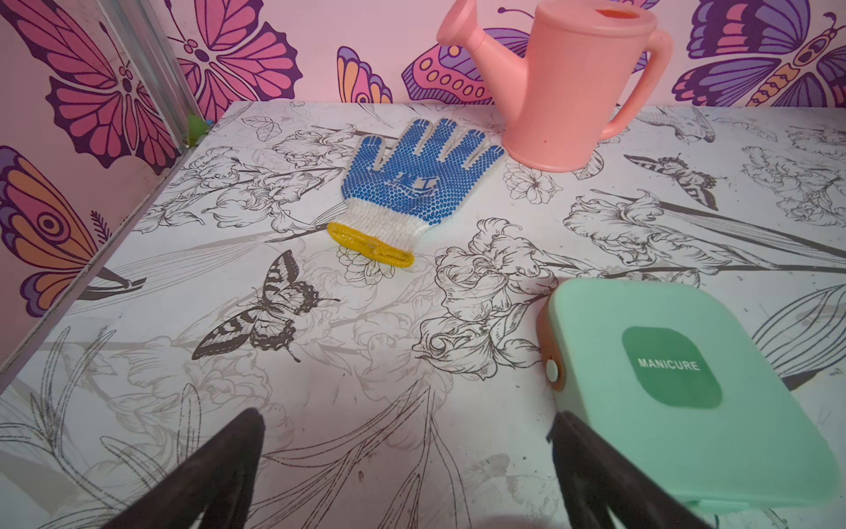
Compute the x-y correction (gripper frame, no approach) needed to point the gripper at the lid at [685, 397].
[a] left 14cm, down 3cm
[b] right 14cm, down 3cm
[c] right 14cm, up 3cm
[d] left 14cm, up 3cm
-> b
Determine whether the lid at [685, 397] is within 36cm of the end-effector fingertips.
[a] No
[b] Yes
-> b
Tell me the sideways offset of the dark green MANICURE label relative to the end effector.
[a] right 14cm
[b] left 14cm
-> a
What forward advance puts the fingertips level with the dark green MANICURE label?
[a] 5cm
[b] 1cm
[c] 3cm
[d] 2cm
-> a
